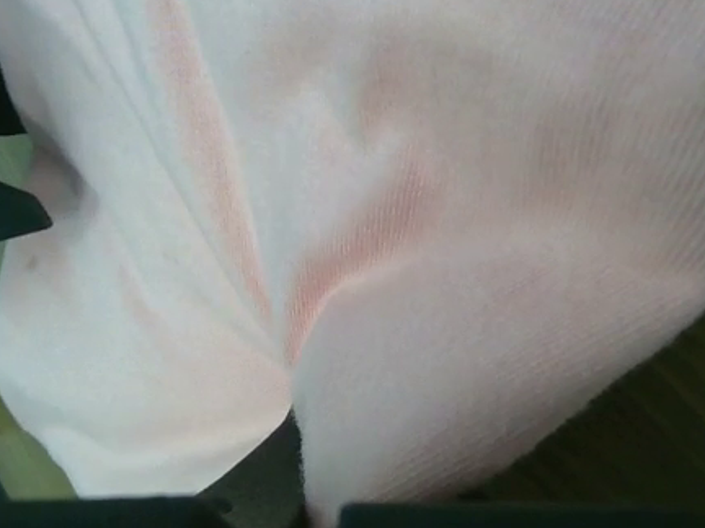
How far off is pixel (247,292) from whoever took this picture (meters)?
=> 0.151 meters
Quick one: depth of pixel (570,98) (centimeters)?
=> 8.4 centimeters
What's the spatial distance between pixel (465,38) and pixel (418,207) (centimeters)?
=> 2.6 centimeters
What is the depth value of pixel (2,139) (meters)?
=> 0.282 meters
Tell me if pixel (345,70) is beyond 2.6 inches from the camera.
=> yes
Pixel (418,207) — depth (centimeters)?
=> 10.3 centimeters
